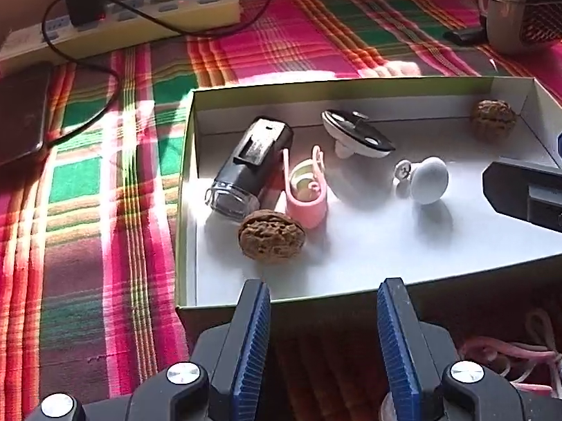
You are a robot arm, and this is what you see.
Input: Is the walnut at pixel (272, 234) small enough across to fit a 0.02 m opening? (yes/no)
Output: No
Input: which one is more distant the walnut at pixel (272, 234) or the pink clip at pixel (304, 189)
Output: pink clip
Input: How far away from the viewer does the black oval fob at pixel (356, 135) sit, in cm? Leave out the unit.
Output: 24.2
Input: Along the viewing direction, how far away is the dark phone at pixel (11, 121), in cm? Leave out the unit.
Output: 26.4
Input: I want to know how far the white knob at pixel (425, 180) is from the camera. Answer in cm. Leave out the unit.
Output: 22.3
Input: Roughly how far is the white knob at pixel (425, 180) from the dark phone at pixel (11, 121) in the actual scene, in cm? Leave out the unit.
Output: 30.1
